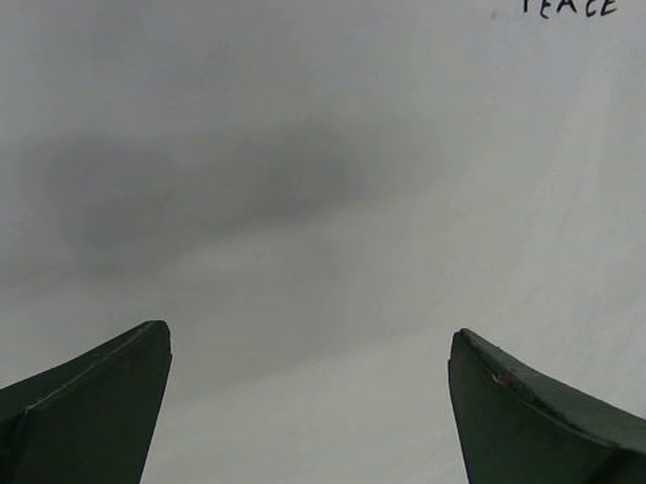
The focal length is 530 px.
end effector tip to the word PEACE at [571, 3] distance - 16.9 centimeters.
